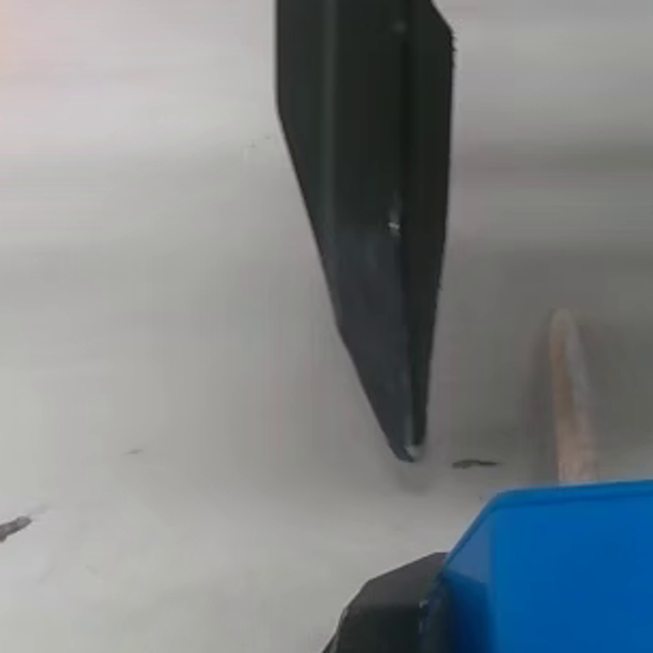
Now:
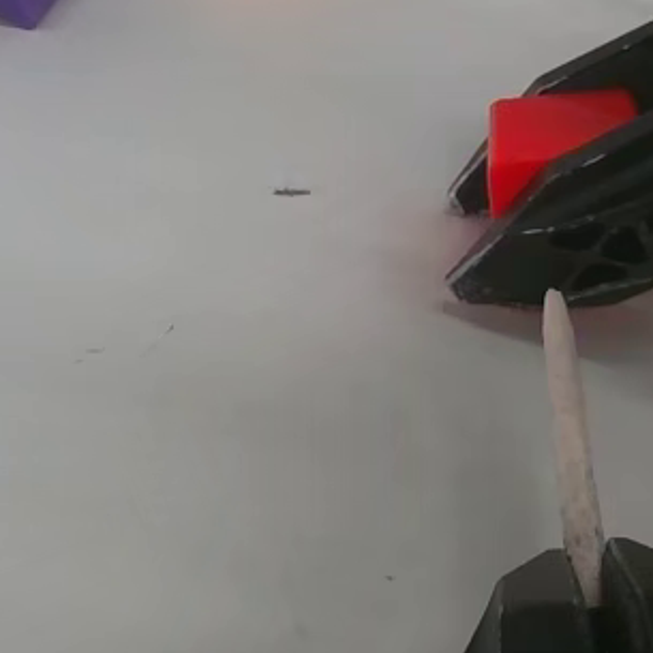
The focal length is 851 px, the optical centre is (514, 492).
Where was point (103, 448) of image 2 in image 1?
out of view
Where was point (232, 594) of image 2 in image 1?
out of view
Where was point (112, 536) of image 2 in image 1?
out of view
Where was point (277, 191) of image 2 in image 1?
out of view
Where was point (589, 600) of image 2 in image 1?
on the gripper
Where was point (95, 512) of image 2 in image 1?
out of view
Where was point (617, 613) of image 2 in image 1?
on the gripper
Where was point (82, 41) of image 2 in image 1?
out of view
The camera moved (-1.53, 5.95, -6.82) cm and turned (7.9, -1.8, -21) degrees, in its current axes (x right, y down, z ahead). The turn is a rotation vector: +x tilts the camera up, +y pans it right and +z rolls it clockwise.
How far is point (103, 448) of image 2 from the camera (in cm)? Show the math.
Same point in image 1: out of view, so can't triangulate
Depth ≈ 13.6 cm
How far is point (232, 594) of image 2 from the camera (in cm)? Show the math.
Same point in image 1: out of view, so can't triangulate
Depth ≈ 12.4 cm
